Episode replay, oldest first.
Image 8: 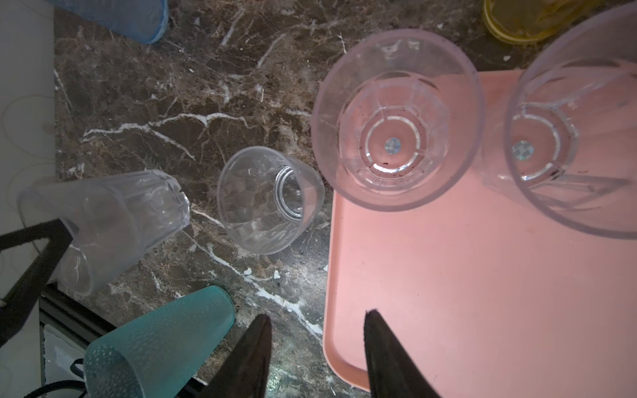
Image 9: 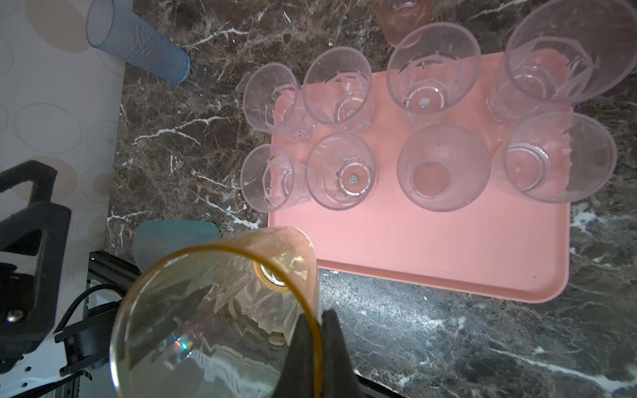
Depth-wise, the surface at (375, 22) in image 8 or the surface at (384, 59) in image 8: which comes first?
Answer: the surface at (384, 59) in image 8
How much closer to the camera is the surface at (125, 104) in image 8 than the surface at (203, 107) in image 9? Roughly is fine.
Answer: 155 millimetres
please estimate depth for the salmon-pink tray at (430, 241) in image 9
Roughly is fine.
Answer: 295 millimetres
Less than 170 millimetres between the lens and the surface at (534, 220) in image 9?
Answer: no
